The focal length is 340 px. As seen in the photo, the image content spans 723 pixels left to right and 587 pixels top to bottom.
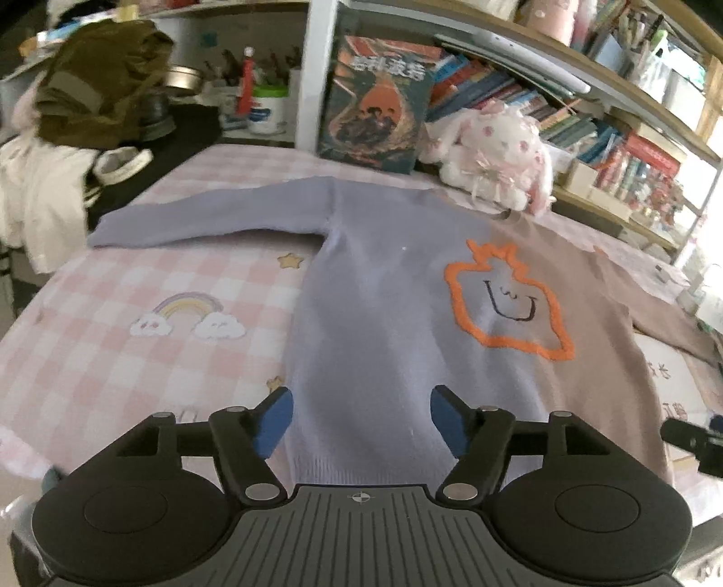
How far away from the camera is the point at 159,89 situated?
393 millimetres

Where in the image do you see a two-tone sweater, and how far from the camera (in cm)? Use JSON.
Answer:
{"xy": [375, 306], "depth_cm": 28.3}

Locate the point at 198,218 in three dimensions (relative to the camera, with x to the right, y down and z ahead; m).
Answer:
(-0.194, -0.110, 0.354)

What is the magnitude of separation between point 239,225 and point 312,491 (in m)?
0.332

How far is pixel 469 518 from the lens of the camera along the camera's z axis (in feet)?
0.167

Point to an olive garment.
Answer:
(99, 81)

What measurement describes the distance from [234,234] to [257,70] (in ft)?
1.704

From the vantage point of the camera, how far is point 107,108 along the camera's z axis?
0.349m

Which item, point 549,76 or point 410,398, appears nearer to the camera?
point 410,398

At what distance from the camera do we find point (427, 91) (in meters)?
0.443

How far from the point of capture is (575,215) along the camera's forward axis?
1.968 ft

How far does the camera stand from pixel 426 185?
20.50 inches

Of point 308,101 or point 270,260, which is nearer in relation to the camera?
point 270,260

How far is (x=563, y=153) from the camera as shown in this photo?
1.810ft

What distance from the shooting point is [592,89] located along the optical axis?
0.520 m

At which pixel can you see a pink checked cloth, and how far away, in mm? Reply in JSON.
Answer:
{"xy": [104, 343], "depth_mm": 218}

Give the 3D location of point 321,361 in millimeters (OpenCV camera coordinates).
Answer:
(-29, 35, 233)

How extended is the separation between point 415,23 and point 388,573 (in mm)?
885

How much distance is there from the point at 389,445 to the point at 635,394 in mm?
269
